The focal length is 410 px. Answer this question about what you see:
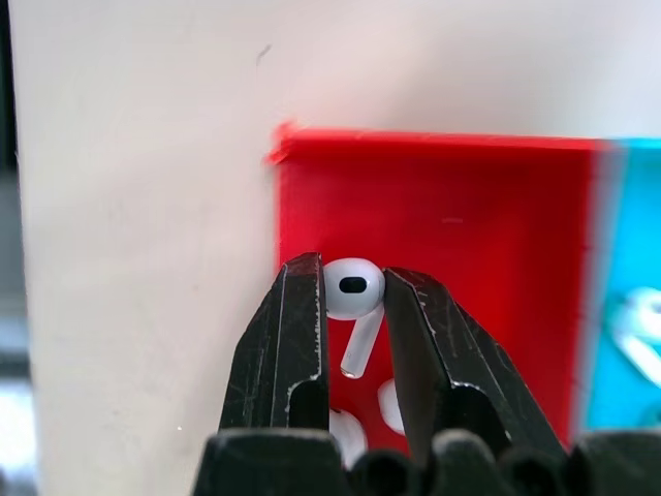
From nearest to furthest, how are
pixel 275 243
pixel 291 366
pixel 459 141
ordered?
pixel 291 366, pixel 459 141, pixel 275 243

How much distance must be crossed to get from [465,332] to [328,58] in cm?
7.8

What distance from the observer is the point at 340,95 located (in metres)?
0.109

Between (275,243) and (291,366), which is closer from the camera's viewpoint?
(291,366)

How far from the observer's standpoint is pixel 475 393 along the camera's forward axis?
0.201 ft

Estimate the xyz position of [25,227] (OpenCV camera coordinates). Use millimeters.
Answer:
(-86, -5, 115)

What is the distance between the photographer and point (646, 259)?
0.378ft

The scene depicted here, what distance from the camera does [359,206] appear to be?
11.5cm

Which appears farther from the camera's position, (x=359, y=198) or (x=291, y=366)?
(x=359, y=198)

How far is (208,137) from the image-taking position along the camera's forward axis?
11.1 centimetres

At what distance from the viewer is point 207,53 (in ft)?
0.354

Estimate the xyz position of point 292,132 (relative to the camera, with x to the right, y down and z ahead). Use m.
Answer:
(-0.009, -0.031, 0.110)

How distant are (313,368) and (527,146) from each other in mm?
62

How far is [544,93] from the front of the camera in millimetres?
110

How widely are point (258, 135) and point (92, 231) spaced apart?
5.5 centimetres

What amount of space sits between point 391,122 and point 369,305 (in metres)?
0.050

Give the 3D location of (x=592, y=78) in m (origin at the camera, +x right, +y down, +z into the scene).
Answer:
(0.073, -0.046, 0.110)

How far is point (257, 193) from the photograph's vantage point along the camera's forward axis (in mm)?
114

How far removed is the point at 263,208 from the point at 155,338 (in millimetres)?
51

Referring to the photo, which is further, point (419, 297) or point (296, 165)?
point (296, 165)

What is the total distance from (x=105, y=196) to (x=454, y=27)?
10.7 cm

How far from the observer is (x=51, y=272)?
0.117 metres

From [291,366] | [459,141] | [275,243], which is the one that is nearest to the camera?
[291,366]
